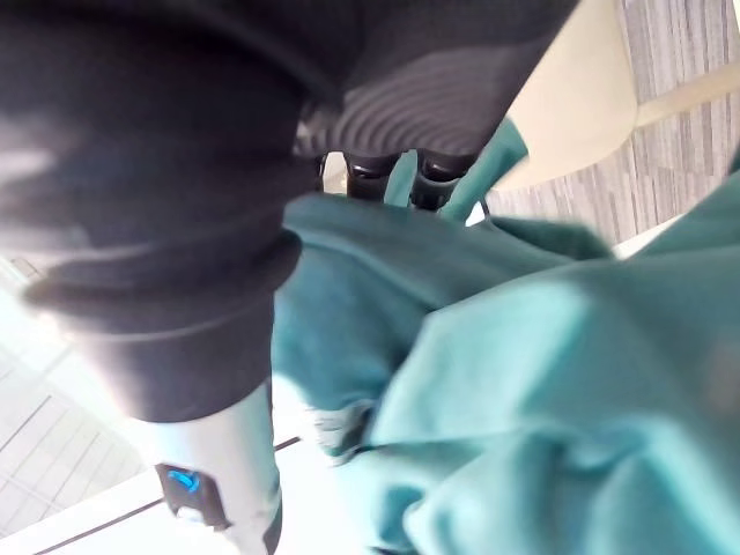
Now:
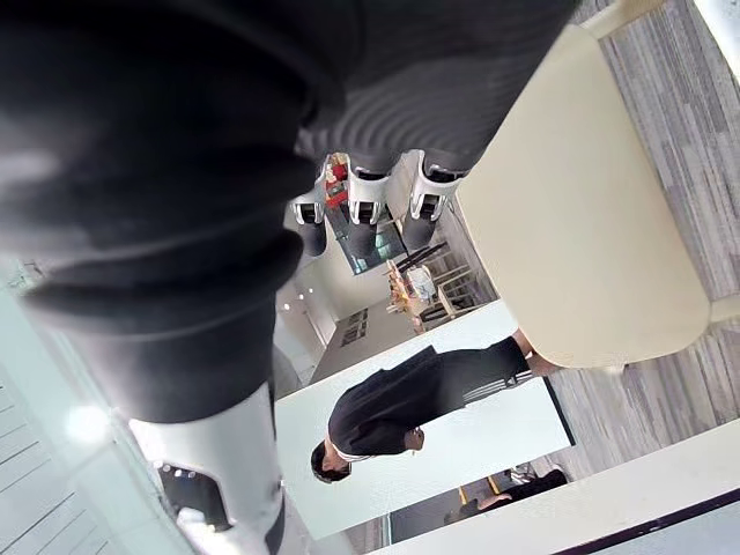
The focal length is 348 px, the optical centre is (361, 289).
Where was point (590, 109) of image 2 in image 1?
out of view
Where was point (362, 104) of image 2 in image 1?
on the gripper
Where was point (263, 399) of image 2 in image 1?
on the gripper
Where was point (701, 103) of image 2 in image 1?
out of view
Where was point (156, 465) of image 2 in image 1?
on the gripper
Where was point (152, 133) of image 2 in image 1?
on the gripper
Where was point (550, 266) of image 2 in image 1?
hidden
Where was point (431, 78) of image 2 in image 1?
on the gripper
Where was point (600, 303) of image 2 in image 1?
[533, 128]
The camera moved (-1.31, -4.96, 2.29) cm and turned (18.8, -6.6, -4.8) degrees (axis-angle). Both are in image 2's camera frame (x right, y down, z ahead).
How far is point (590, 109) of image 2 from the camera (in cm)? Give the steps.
Same point in image 1: out of view, so can't triangulate
Depth by eye ≈ 37.8 cm
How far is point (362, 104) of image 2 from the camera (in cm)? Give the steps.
Same point in image 1: it moves with the camera, so can't triangulate
Depth by eye ≈ 7.1 cm
